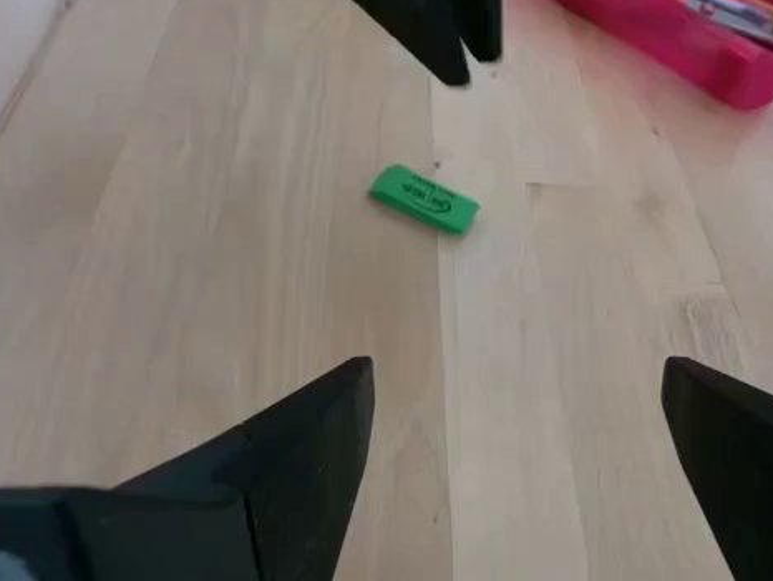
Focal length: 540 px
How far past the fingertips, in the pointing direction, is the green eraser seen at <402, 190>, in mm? 149 millimeters.
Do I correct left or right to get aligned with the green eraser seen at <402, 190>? Left.
